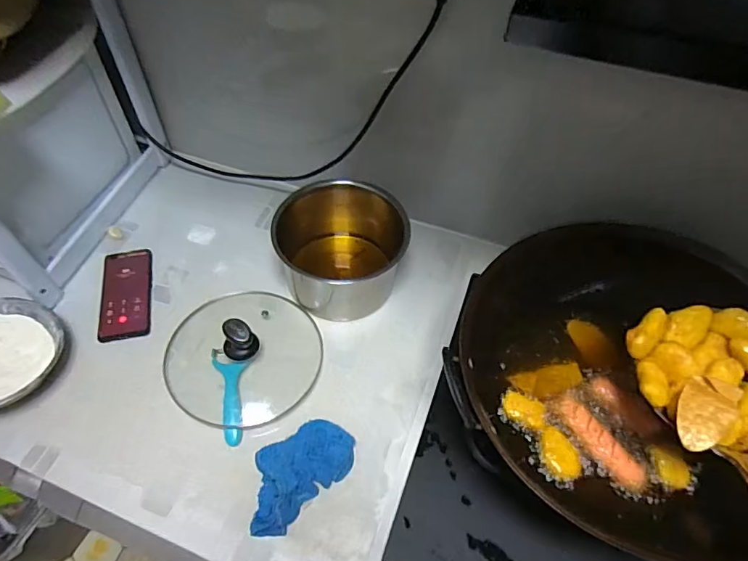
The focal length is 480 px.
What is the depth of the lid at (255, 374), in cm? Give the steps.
Edges: (163, 362), (322, 362)
Physical size across the view ≈ 22.3 cm
Apparent size = 322 − 163 = 159 px
Depth = focal length × physical size / apparent size = 480 × 22.3 / 159 = 67.3 cm
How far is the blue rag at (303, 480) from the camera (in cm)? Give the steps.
Edges: (250, 535), (353, 437)
Physical size across the view ≈ 17.8 cm
Apparent size = √((353 − 250)² + (535 − 437)²) = 142 px
Depth = focal length × physical size / apparent size = 480 × 17.8 / 142 = 60.2 cm
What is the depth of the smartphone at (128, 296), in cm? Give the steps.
Edges: (126, 252), (123, 340)
Physical size across the view ≈ 13.8 cm
Apparent size = √((126 − 123)² + (340 − 252)²) = 88 px
Depth = focal length × physical size / apparent size = 480 × 13.8 / 88 = 75.3 cm
